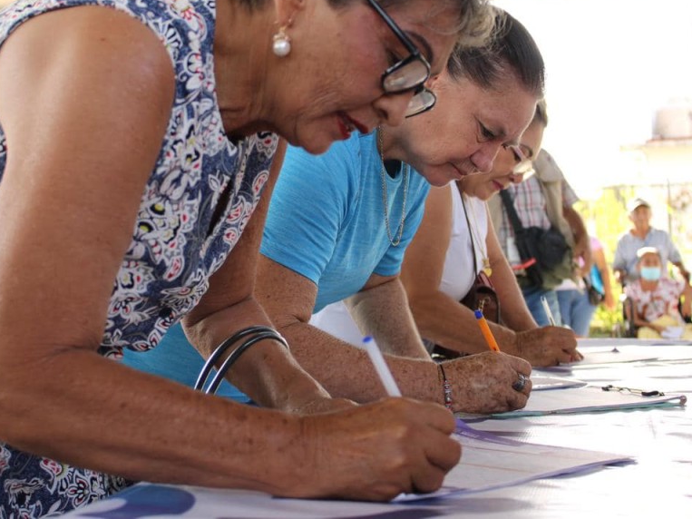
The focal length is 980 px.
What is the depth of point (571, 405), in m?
1.778
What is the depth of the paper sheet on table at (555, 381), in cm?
217.0
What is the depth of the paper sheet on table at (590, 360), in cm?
293.4
